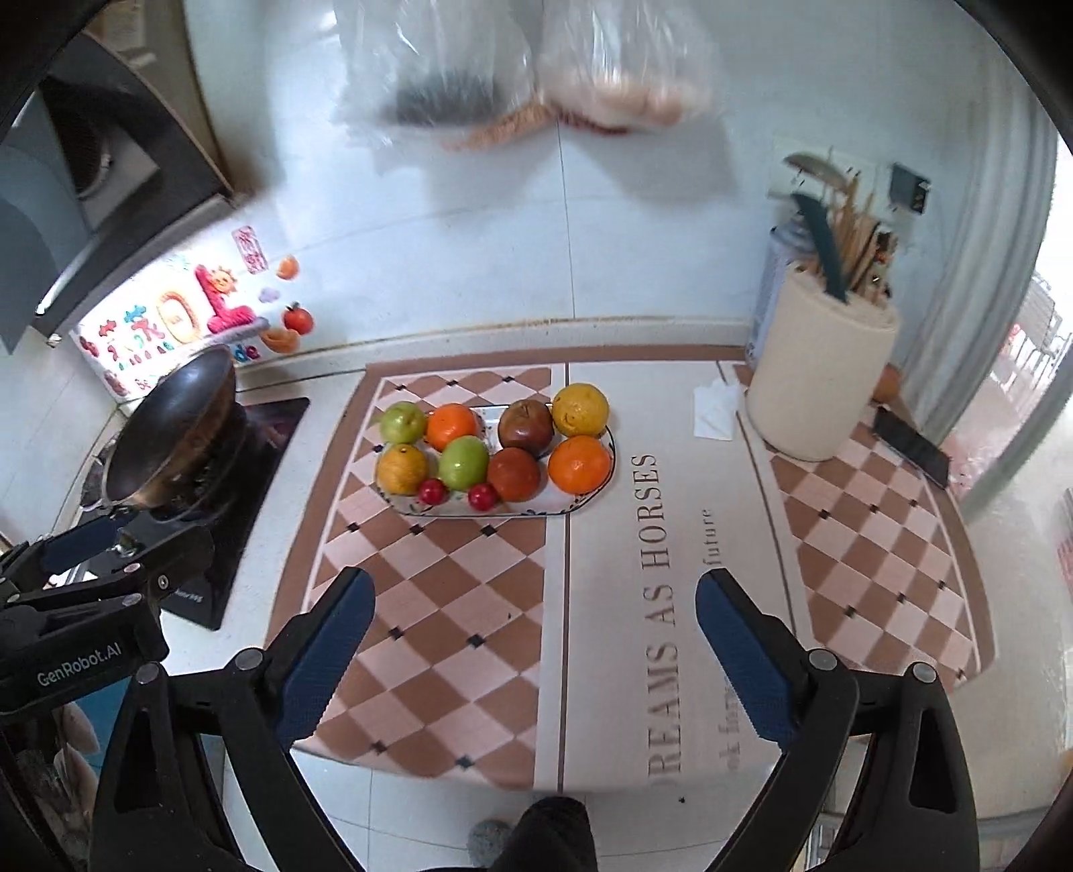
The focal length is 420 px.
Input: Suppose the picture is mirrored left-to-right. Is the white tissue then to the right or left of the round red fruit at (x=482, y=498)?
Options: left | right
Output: left
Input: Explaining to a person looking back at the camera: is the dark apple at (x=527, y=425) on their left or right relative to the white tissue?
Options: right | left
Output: right
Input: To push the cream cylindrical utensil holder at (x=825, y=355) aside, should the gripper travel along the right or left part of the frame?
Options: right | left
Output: right
